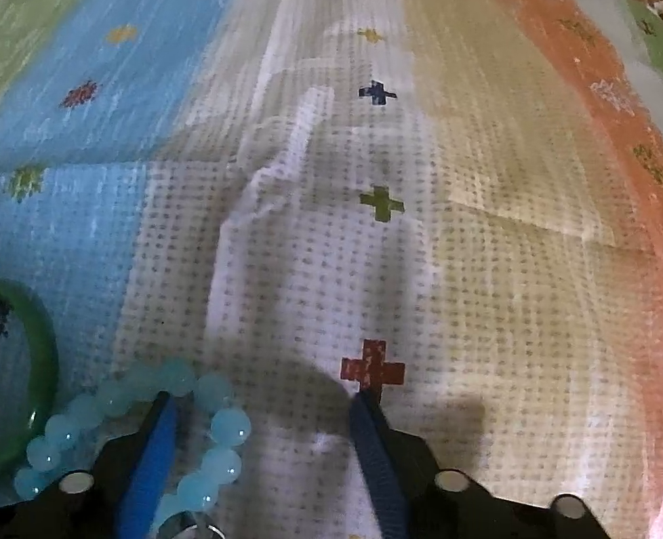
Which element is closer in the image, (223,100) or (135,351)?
(135,351)

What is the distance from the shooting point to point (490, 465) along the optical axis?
111 mm

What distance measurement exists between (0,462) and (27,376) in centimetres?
3.2

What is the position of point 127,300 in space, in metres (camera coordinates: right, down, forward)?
(-0.065, 0.009, 0.122)

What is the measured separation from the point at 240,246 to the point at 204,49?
0.117 meters

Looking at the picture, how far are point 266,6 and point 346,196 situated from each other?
14.2 cm

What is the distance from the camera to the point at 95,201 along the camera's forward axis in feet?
0.446

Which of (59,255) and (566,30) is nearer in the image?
(59,255)

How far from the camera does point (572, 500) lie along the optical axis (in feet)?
0.218

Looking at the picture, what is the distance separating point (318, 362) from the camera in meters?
0.119

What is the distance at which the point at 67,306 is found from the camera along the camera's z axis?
0.119 m

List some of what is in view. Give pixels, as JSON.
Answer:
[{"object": "blue bead bracelet", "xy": [114, 396]}]

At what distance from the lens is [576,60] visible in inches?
9.32

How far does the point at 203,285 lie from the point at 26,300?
6.7cm

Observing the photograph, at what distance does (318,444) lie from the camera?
0.109 m

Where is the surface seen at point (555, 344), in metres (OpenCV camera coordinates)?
(0.080, 0.024, 0.130)

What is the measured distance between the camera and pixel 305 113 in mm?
161

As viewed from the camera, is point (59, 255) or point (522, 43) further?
point (522, 43)
